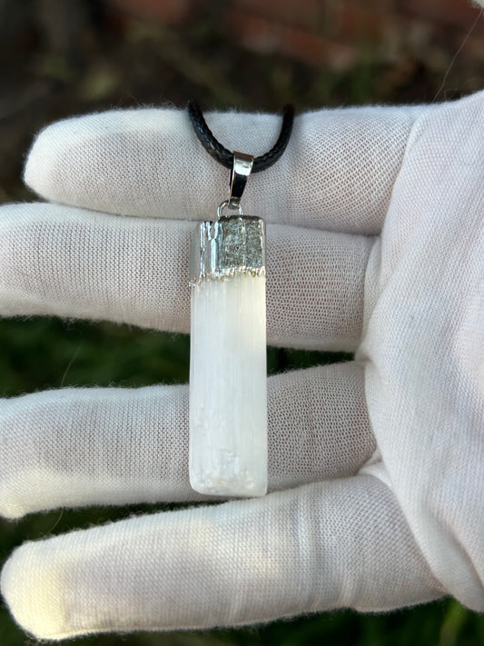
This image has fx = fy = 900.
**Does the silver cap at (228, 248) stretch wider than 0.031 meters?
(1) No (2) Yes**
1

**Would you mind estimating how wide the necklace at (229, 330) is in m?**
0.012 meters.

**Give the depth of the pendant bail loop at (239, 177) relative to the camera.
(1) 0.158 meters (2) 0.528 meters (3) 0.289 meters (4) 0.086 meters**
1

